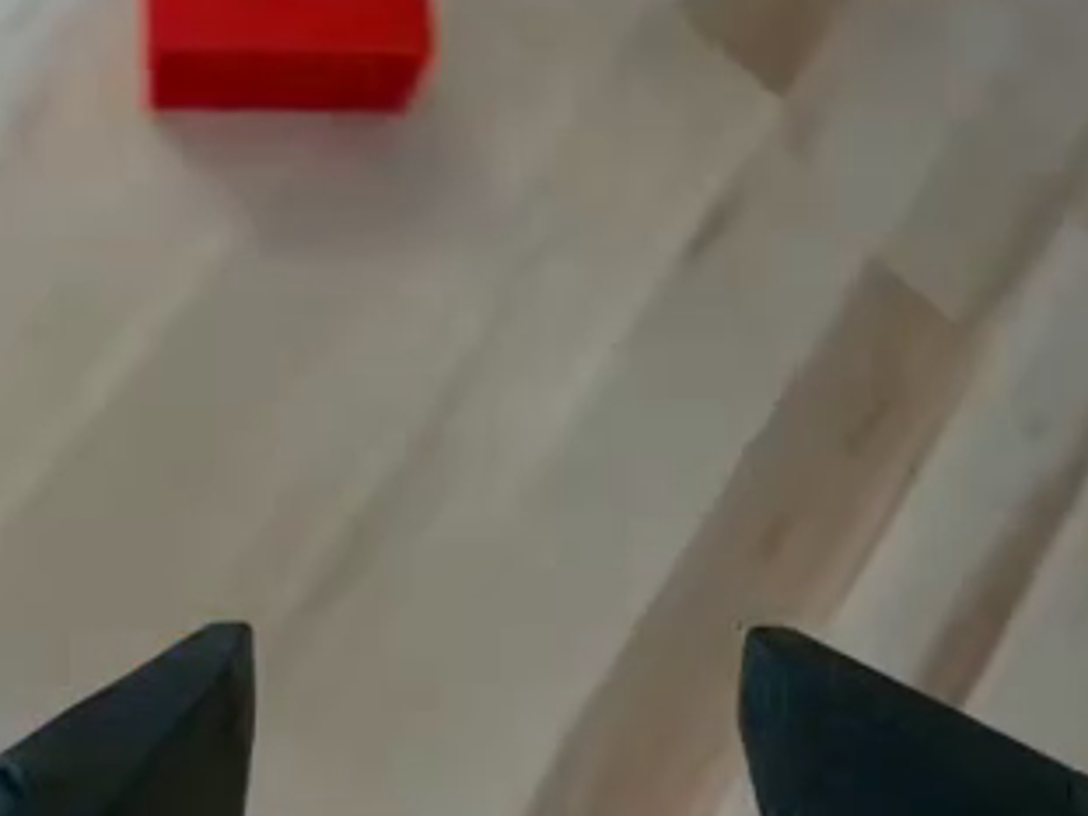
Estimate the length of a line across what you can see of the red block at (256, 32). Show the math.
Physical span ≈ 6.2 cm
Edges: (143, 30), (430, 37)
Apparent span = sqrt((430 - 143)^2 + (37 - 30)^2) = 287 px
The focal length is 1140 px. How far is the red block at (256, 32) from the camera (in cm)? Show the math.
Depth = focal length * physical span / apparent span = 1140 * 6.2 / 287 = 24.6 cm
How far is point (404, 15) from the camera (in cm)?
25.1
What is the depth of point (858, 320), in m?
0.30
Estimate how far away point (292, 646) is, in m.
0.26
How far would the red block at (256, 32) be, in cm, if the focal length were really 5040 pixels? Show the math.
Depth = focal length * physical span / apparent span = 5040 * 6.2 / 287 = 108.9 cm
